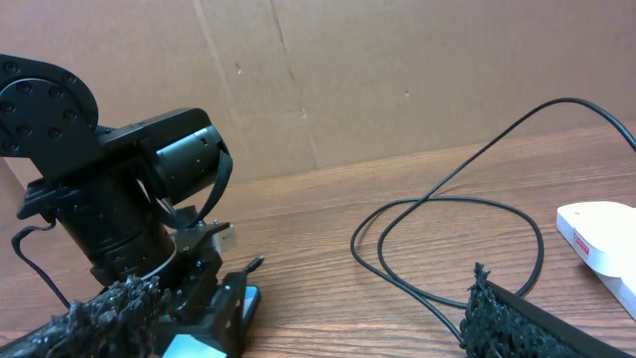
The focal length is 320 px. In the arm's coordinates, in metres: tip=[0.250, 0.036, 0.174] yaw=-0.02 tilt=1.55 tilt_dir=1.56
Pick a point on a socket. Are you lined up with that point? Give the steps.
Socket: at (601, 234)
Going straight down, the gripper lands: below the picture
Offset right in the picture ~ 0.202 m
Offset up in the picture ~ 0.144 m
Picture right, in the arm's axes = (cos(yaw), sin(yaw)) = (cos(-0.02), sin(-0.02)) = (1.000, -0.020)
Picture up, in the arm's axes = (-sin(yaw), cos(yaw)) = (0.020, 1.000)
Move = offset right * picture right + offset up * picture up = 0.202 * (1.000, -0.020) + 0.144 * (0.020, 1.000) = (0.205, 0.140) m
Target = tip + move = (0.250, 0.036) + (0.205, 0.140) = (0.455, 0.176) m
Distance to move = sqrt(0.205**2 + 0.140**2) = 0.248 m
Lined up (within 0.02 m)? 0.248 >= 0.02, so no
